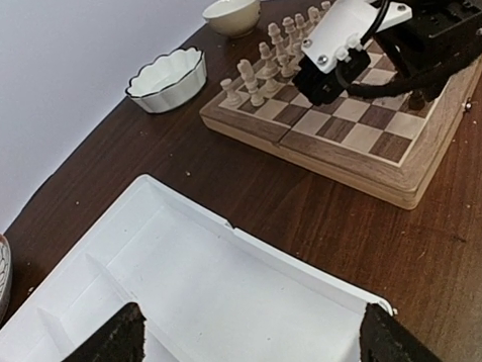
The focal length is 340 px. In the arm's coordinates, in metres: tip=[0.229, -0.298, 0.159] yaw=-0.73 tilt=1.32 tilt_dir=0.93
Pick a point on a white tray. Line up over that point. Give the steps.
White tray: pixel (234, 309)
Spot straight below the gripper: below the picture
Error right in the picture ≈ -0.066 m
Error up in the picture ≈ 0.070 m
Picture right, in the arm's axes = (cos(yaw), sin(yaw)) = (cos(-0.73), sin(-0.73)) = (0.745, -0.667)
Picture up, in the arm's axes = (-sin(yaw), cos(yaw)) = (0.667, 0.745)
Move = error right × picture right + error up × picture up = -0.066 × (0.745, -0.667) + 0.070 × (0.667, 0.745) = (-0.002, 0.096) m
Goal = tip + move = (0.229, -0.298) + (-0.002, 0.096) = (0.227, -0.202) m
Distance to move = √((-0.002)² + 0.096²) = 0.096 m
Already lined up (within 0.02 m)? 0.096 ≥ 0.02, so no
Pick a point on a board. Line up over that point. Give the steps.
Board: pixel (378, 147)
Spot straight below the gripper: below the picture
Error right in the picture ≈ 0.076 m
Error up in the picture ≈ 0.183 m
Picture right, in the arm's axes = (cos(yaw), sin(yaw)) = (cos(-0.73), sin(-0.73)) = (0.745, -0.667)
Picture up, in the arm's axes = (-sin(yaw), cos(yaw)) = (0.667, 0.745)
Move = error right × picture right + error up × picture up = 0.076 × (0.745, -0.667) + 0.183 × (0.667, 0.745) = (0.179, 0.086) m
Goal = tip + move = (0.229, -0.298) + (0.179, 0.086) = (0.408, -0.212) m
Distance to move = √(0.179² + 0.086²) = 0.199 m
Already lined up (within 0.02 m)? 0.199 ≥ 0.02, so no
